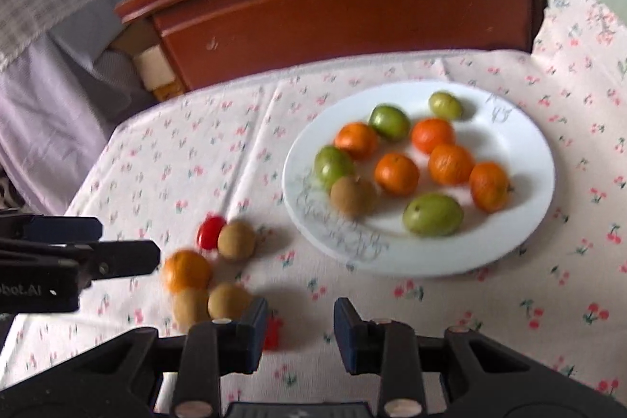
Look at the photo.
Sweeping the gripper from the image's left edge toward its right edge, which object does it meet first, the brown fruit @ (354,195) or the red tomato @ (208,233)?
The red tomato
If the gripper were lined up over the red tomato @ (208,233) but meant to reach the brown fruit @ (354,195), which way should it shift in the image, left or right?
Right
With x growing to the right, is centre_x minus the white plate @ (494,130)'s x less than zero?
Yes
